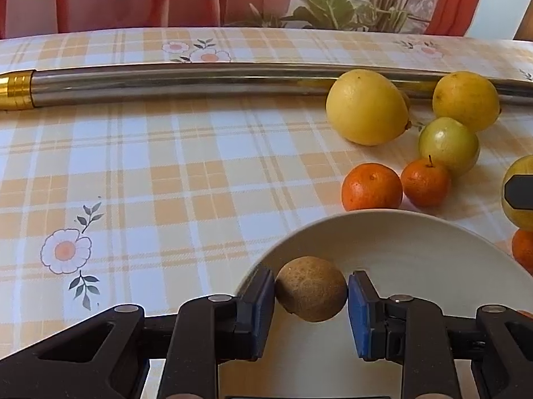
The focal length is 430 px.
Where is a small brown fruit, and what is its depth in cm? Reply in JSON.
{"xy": [311, 287], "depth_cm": 13.8}
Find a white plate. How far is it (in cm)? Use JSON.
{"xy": [425, 257], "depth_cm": 24.9}
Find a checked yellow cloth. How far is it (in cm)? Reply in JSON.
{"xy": [4, 226], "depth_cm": 20.9}
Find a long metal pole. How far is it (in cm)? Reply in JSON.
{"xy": [124, 82], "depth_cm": 29.7}
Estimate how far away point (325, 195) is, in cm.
28.6
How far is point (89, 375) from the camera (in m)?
0.063
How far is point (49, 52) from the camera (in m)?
0.348
